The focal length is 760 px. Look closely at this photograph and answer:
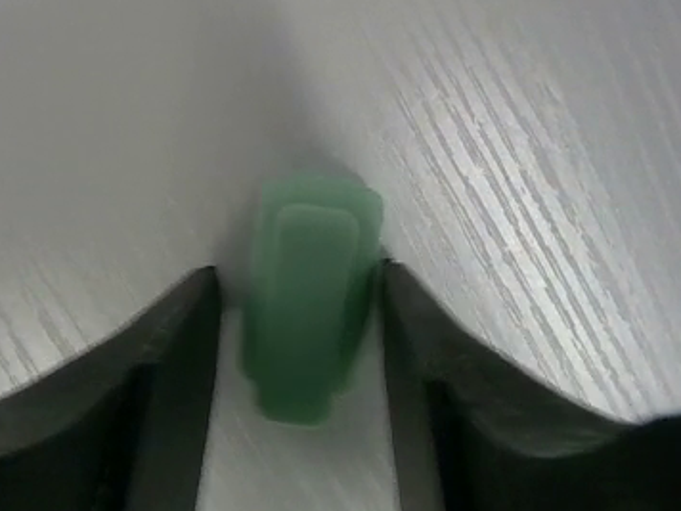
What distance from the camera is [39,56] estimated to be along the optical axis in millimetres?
137

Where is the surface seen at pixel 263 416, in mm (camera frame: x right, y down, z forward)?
(-14, 29, 141)

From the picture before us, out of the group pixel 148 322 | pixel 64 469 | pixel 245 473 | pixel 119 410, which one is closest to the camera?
pixel 64 469

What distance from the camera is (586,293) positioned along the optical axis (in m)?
0.152

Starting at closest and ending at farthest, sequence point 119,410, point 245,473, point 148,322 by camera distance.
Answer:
point 119,410
point 148,322
point 245,473

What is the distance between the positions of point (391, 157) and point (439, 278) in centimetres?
2.6

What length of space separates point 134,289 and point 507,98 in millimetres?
81

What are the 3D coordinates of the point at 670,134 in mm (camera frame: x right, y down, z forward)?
(64, -23, 145)

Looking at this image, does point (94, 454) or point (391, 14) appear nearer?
point (94, 454)

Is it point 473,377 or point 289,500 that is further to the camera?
point 289,500

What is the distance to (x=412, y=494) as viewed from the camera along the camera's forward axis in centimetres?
10.1

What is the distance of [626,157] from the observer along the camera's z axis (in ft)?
0.480

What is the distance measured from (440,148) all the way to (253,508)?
0.083m

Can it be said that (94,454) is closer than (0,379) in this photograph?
Yes

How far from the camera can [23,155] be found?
0.141m

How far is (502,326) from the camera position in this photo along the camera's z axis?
15.3cm

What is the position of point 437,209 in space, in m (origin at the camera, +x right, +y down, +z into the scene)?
(0.019, -0.009, 0.147)

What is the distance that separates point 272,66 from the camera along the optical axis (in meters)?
0.139

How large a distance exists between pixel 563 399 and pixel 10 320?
0.110 meters

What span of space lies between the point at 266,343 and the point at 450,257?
41 millimetres

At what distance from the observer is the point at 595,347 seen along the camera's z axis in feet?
0.509

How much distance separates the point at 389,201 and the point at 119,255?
53 millimetres

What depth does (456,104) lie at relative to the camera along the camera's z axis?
0.142 metres
